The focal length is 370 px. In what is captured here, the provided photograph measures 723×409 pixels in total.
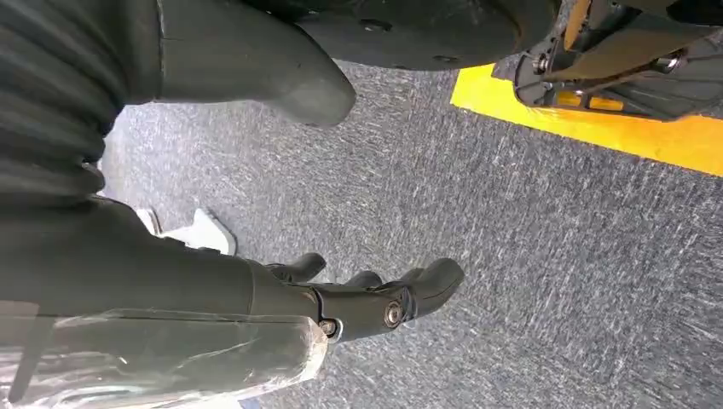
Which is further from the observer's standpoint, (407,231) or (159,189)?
(159,189)

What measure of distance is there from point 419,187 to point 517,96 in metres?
0.19

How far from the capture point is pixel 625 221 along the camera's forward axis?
1.310ft

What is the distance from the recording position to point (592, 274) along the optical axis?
0.42 m

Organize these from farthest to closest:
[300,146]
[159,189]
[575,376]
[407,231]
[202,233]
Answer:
[159,189] → [202,233] → [300,146] → [407,231] → [575,376]

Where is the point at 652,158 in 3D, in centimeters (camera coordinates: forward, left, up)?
(38.0, -30.3, 5.0)

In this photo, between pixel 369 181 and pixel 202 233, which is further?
pixel 202 233

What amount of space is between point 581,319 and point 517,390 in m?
0.13

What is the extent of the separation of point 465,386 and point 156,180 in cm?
125.8

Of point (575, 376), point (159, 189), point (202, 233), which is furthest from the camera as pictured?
point (159, 189)

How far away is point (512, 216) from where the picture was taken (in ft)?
1.58

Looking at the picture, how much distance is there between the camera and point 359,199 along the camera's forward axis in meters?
0.67

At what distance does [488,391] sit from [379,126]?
0.44m

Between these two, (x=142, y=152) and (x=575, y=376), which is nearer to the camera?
(x=575, y=376)

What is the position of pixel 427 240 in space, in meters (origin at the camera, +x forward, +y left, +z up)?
(0.574, -0.102, -0.052)

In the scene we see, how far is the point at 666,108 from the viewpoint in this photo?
36.1 centimetres

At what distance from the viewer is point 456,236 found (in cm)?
54.0

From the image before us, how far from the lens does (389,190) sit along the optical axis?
2.039 feet

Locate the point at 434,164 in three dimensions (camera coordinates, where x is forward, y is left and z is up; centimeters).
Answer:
(55.9, -10.9, 6.5)

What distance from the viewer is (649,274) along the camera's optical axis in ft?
1.28

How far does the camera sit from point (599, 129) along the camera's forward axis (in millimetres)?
410

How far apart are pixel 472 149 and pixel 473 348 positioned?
284 millimetres

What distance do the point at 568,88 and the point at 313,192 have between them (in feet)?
1.61
